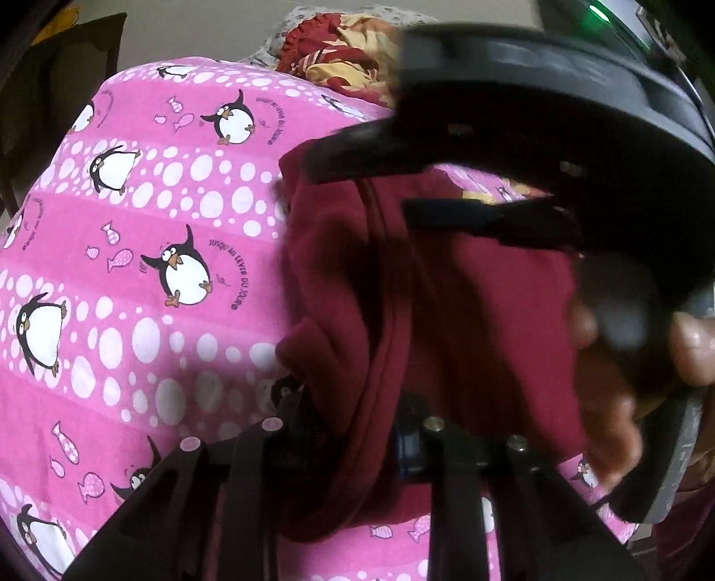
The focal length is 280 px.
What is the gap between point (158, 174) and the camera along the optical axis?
0.529 feet

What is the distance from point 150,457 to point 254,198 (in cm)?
18.9

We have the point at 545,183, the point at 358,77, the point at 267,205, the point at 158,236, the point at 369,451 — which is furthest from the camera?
the point at 358,77

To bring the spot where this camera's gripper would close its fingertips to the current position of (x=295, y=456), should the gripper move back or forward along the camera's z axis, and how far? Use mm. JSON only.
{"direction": "back", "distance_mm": 59}

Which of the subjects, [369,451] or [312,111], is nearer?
[369,451]

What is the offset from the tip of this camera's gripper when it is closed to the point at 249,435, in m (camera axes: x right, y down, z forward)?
(-0.032, 0.007, -0.057)

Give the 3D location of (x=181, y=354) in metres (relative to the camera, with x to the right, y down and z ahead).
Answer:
(-0.098, 0.030, 0.131)

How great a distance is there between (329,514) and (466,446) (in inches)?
2.35

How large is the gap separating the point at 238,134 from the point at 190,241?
0.334 ft

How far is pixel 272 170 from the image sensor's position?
0.643 ft

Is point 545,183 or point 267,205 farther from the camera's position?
point 267,205

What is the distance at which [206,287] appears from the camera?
0.512 ft

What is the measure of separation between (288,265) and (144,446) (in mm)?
151

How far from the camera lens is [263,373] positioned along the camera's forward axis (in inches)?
5.89

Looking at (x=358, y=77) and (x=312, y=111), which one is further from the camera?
(x=358, y=77)

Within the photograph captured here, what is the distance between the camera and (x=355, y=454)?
87mm

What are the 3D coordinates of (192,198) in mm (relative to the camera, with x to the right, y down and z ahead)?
(-121, -77, 171)

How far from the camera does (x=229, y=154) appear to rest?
0.604ft

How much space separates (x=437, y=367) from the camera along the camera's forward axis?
0.523 feet

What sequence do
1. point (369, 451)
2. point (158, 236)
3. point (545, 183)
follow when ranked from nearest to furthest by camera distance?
point (545, 183) → point (369, 451) → point (158, 236)

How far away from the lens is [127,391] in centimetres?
10.6

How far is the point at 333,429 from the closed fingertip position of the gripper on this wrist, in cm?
3.9

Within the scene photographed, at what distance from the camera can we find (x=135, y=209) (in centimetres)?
14.8

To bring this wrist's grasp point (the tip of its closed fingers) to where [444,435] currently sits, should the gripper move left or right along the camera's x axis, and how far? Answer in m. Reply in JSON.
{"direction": "right", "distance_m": 0.028}

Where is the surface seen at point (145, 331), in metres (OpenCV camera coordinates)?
(-0.120, 0.018, 0.125)

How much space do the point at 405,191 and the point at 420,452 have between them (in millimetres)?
197

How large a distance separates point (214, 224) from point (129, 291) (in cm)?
7.8
